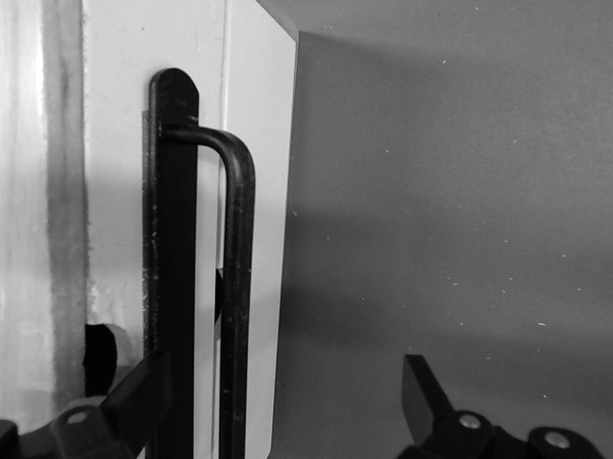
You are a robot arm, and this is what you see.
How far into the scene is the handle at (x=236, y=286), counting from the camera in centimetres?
15.3 cm
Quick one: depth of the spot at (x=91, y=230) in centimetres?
12.2 cm
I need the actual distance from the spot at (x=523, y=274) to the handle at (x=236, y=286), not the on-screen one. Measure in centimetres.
20.9 cm
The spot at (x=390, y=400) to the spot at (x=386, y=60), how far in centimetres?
25.3 cm
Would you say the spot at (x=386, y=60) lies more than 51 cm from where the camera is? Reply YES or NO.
NO
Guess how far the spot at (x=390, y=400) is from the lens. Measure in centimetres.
30.6 cm
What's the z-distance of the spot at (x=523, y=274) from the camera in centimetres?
26.6 cm
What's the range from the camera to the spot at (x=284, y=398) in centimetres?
33.2 cm
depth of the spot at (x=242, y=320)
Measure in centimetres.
15.7 cm
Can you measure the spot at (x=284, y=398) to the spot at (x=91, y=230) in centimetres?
25.8 cm
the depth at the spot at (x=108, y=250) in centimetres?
13.0 cm
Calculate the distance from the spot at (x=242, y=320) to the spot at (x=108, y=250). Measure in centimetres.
5.6 cm
